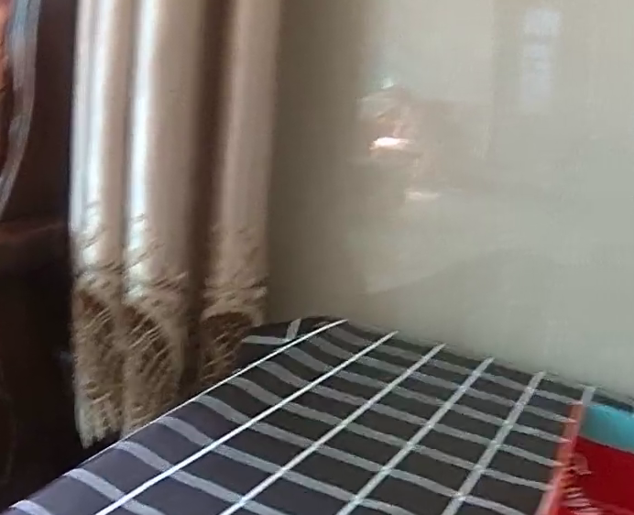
How far away does the point at (289, 456) sit from the point where this was shot? Report lengths in centimeters.
Answer: 36.8
Estimate the camera's range to the point at (515, 471). Report lengths in centimeters.
Answer: 37.9
What's the 3D distance the point at (27, 180) to the point at (14, 6)? Report lengths in centimeters.
Answer: 19.4
Where along the depth axis is the point at (334, 169), counting from the camera? Report lengths in centimeters.
Answer: 65.3
Quick one: depth of the point at (14, 6)? Report lengths in centimeters.
Answer: 64.1
distance camera the point at (278, 117)
Report lengths in centimeters.
Answer: 67.4
